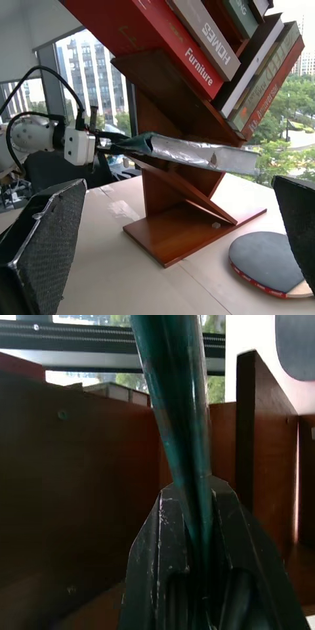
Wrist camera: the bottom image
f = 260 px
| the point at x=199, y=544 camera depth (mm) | 65 |
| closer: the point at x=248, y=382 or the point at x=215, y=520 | point at x=215, y=520 |
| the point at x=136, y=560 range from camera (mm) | 60 |
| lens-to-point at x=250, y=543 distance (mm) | 61 |
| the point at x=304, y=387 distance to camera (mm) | 324 |
